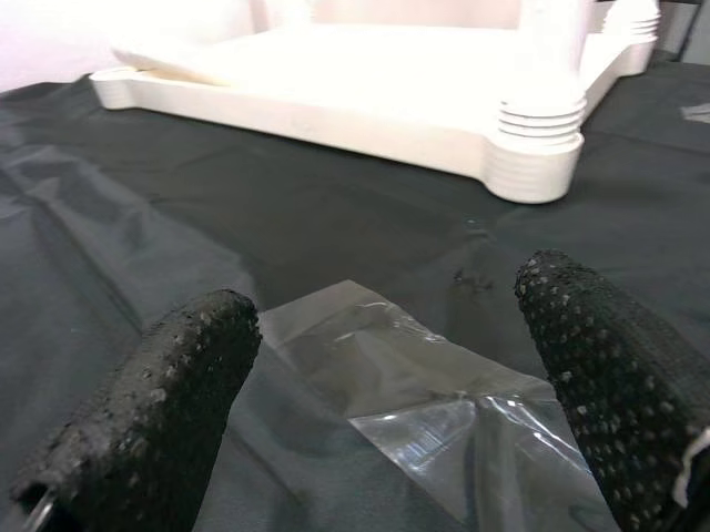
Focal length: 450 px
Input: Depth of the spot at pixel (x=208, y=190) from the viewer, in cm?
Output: The spot at pixel (x=208, y=190) sits about 36.9 cm away.
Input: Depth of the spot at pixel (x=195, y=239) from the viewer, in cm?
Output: The spot at pixel (x=195, y=239) sits about 30.5 cm away.
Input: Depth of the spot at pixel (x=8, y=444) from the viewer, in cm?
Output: The spot at pixel (x=8, y=444) sits about 17.9 cm away.
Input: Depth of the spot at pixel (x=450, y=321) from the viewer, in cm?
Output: The spot at pixel (x=450, y=321) sits about 21.5 cm away.
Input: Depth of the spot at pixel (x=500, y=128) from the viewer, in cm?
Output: The spot at pixel (x=500, y=128) sits about 28.4 cm away.
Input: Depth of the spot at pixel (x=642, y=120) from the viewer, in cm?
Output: The spot at pixel (x=642, y=120) sits about 41.6 cm away.
